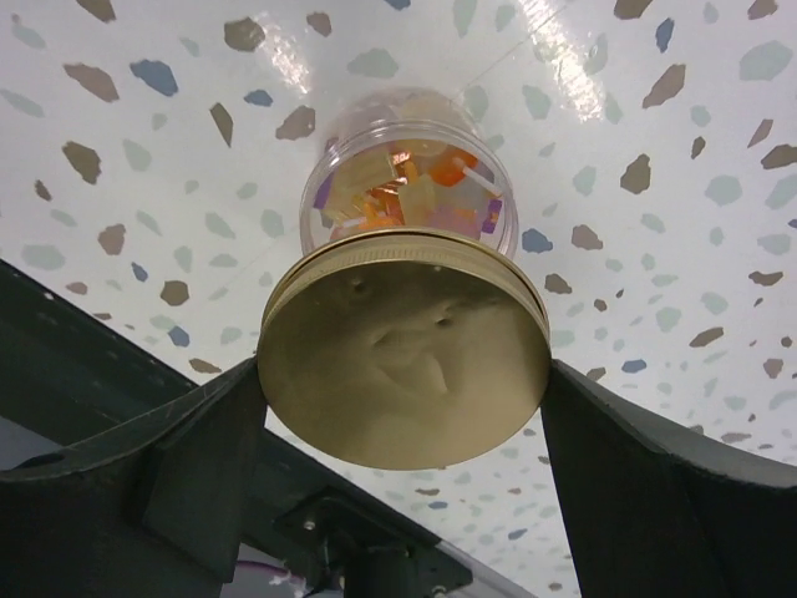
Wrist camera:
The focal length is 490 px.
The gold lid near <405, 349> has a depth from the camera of 12.9 cm.
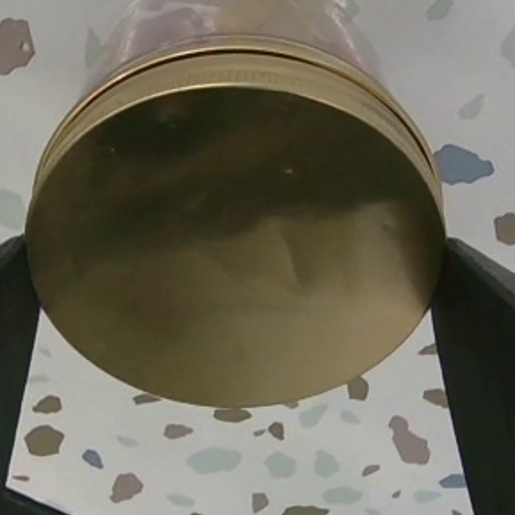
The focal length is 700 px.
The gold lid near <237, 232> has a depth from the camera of 12.9 cm.
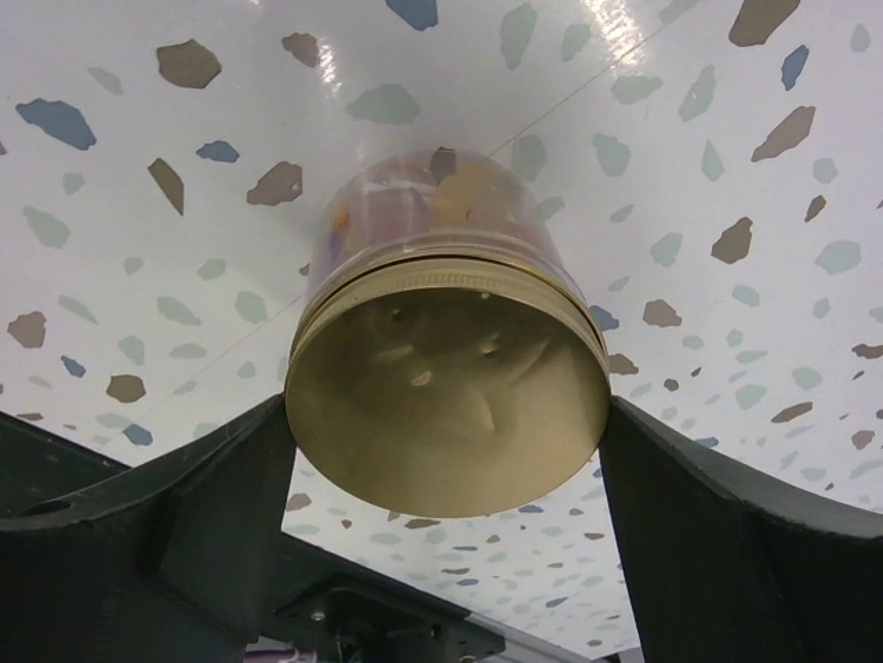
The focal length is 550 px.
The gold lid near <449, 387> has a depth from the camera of 13.2 cm.
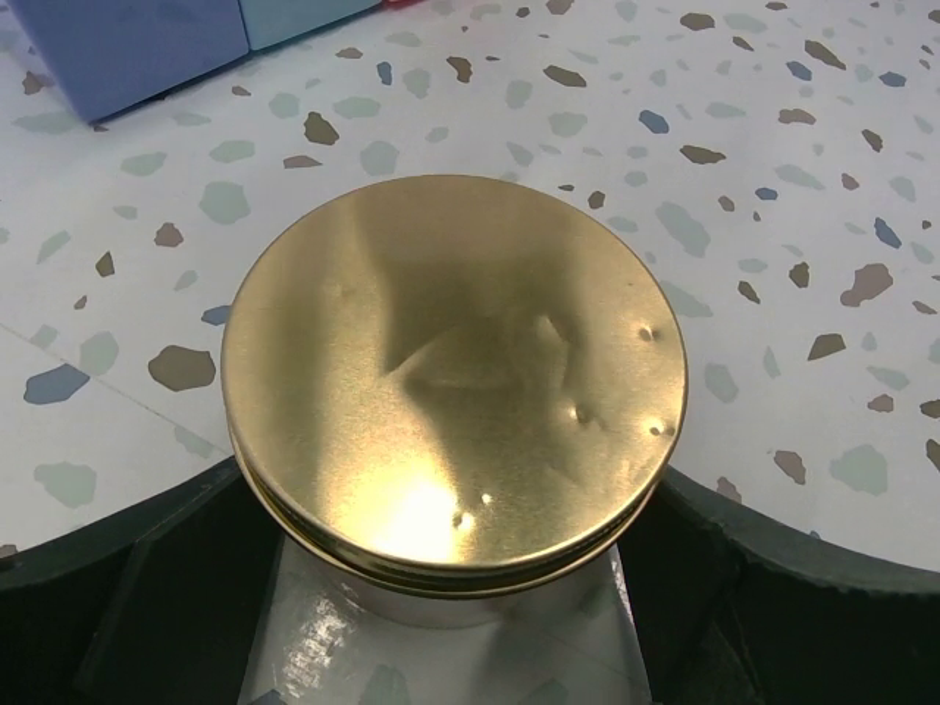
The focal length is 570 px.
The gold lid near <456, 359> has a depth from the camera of 9.6 cm.
